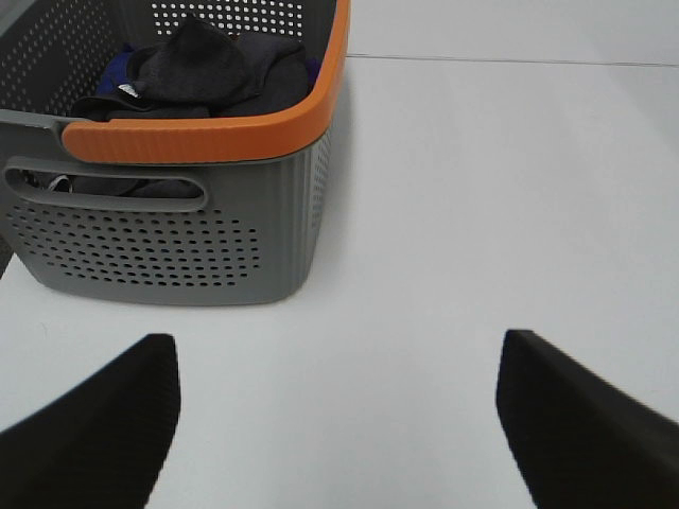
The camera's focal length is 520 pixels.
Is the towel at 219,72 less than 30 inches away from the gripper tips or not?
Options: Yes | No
Yes
